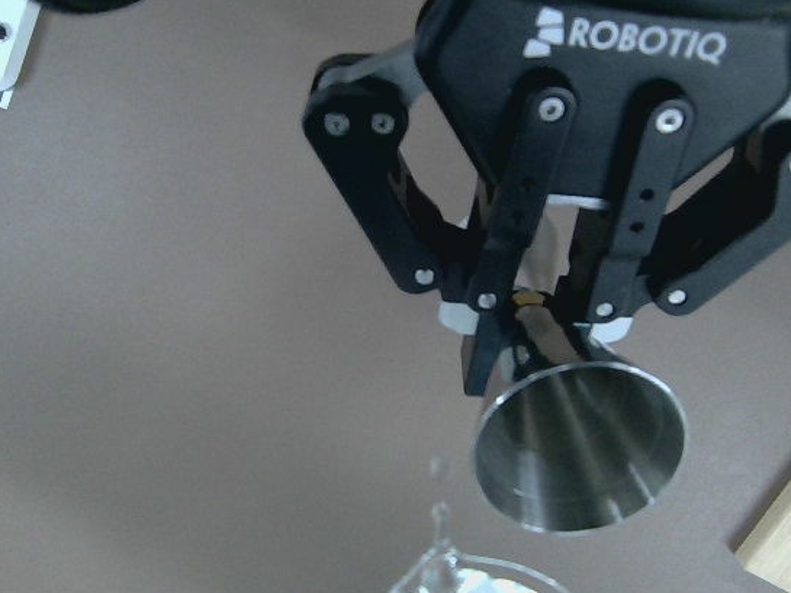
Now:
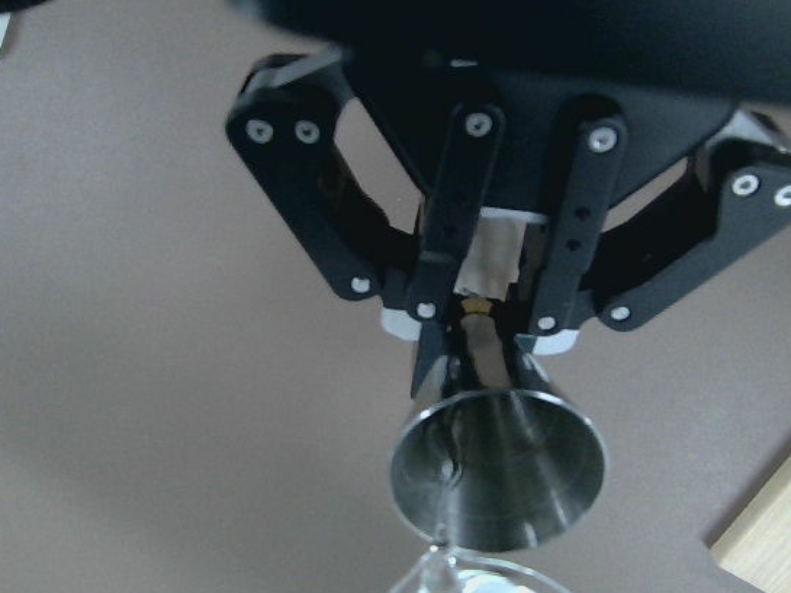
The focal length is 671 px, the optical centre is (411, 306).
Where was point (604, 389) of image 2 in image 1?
hidden
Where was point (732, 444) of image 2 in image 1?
[752, 446]
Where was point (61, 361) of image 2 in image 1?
[79, 387]
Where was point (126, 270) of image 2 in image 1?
[145, 293]
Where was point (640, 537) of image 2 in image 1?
[665, 543]
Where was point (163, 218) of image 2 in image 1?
[181, 240]
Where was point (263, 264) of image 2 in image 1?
[282, 283]
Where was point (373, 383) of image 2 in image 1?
[394, 398]
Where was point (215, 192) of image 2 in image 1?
[233, 212]
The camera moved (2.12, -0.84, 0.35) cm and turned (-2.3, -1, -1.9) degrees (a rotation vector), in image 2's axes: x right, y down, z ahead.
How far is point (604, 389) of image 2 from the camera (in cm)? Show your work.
Same point in image 1: hidden, so can't triangulate
Depth ≈ 45.1 cm
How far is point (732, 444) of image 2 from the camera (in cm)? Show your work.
Same point in image 1: (752, 446)
Lens distortion: small
Without the rotation = (752, 446) rotated by (2.3, 1, 1.9) degrees = (760, 431)
Disparity in x = 760 − 732 = 28 px
Pixels from centre = 760 − 411 = 349 px
Depth = (focal length × move right − pixels from centre × move ahead) ÷ disparity = (671 × 2.12 − 349 × 0.35) ÷ 28 = (1422.52 − 122.15) ÷ 28 = 1300.37 ÷ 28 = 46.4 cm
